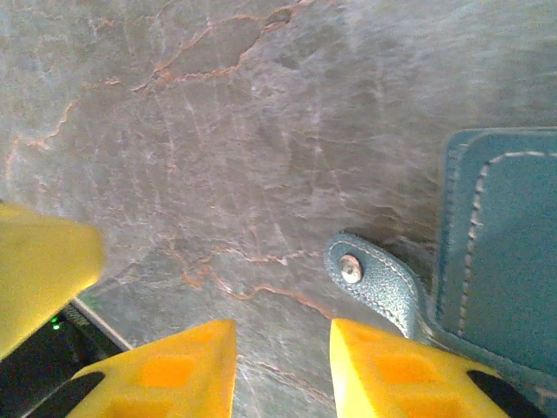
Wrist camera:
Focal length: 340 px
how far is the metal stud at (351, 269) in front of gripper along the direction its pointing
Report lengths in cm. 2.4cm
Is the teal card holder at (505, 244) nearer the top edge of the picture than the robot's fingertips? Yes
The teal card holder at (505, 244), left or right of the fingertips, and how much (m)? Right by 0.048m
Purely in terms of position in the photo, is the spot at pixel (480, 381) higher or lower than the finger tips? Lower
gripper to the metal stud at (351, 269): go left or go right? Right
